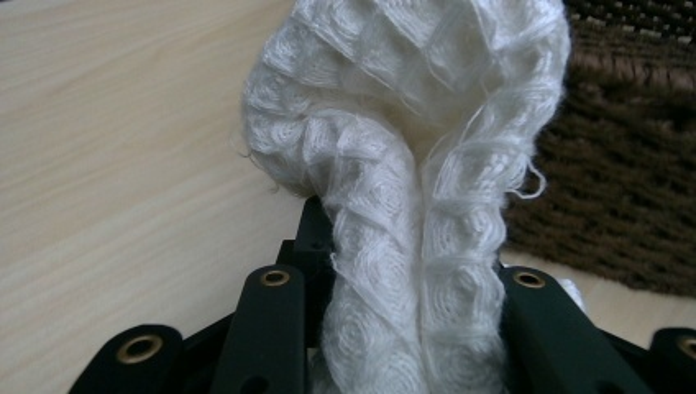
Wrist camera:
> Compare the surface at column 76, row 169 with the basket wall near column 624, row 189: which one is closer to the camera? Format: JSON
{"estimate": "basket wall near column 624, row 189"}
